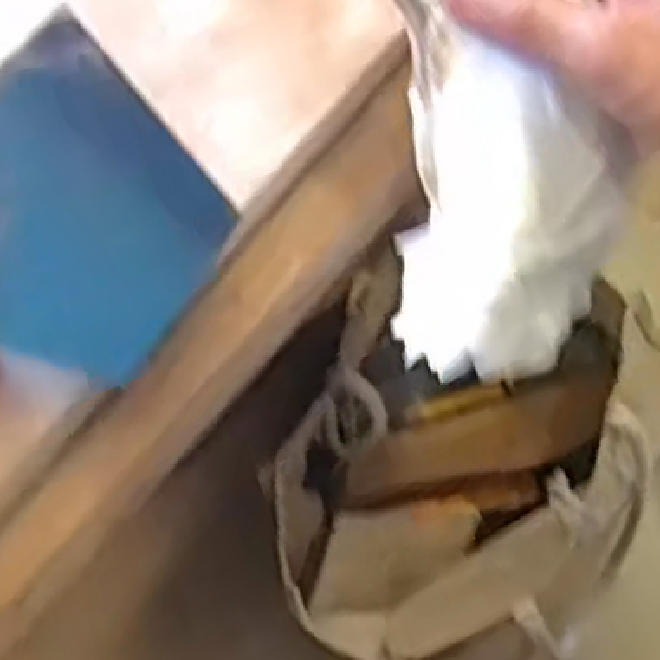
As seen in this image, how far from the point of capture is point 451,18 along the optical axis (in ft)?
1.284

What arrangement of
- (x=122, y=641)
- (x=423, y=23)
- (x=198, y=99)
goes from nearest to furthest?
(x=423, y=23) < (x=198, y=99) < (x=122, y=641)

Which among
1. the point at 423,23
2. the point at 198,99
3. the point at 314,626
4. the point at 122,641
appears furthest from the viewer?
the point at 122,641

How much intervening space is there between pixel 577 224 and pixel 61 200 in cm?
17.4

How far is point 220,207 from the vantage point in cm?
42.3

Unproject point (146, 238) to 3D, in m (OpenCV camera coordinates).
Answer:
(-0.062, -0.031, 0.410)

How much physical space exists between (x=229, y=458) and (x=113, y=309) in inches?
10.69

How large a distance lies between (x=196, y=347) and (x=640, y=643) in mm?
369

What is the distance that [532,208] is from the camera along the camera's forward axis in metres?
0.392

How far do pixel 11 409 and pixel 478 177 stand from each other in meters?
0.171

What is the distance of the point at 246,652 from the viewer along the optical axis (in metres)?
0.657

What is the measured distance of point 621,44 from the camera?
35.3 cm

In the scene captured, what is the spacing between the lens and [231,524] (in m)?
0.664

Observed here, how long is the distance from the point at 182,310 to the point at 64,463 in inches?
2.48

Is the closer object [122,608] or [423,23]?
[423,23]

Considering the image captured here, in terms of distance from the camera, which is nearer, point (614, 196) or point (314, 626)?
point (614, 196)

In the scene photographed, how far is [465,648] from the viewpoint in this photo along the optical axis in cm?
67.0

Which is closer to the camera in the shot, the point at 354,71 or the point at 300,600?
the point at 354,71

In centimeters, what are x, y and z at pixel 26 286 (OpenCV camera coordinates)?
(-9.8, -1.4, 39.4)

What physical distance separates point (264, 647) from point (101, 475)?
0.921ft

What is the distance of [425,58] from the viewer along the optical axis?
1.313ft

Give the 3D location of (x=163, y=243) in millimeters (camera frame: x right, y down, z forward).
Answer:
(-57, -30, 412)

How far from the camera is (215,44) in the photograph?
45.9 cm
